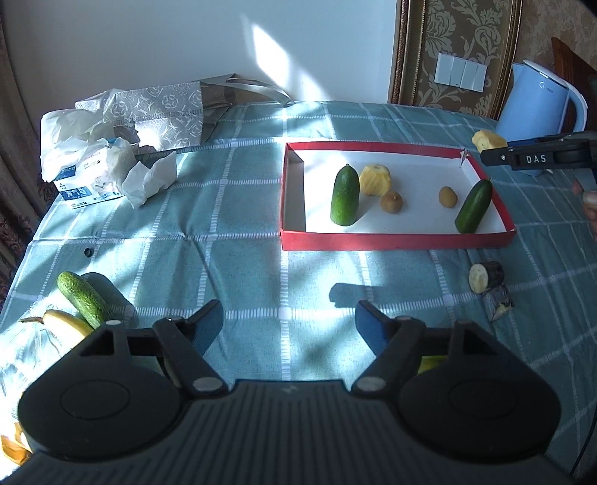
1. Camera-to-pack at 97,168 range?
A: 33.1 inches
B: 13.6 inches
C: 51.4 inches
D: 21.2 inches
B
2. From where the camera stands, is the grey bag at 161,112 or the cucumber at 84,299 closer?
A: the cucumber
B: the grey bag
A
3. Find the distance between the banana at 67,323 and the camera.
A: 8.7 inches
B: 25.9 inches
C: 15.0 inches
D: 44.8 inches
A
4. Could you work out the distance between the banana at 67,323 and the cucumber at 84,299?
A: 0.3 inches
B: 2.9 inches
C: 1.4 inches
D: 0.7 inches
C
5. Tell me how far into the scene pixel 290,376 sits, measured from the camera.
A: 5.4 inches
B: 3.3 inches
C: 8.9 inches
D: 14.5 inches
C
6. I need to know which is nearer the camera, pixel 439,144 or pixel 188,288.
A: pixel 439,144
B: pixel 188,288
B
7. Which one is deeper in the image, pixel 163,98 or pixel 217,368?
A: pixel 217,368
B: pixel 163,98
B
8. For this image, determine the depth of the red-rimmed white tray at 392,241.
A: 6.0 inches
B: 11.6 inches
B
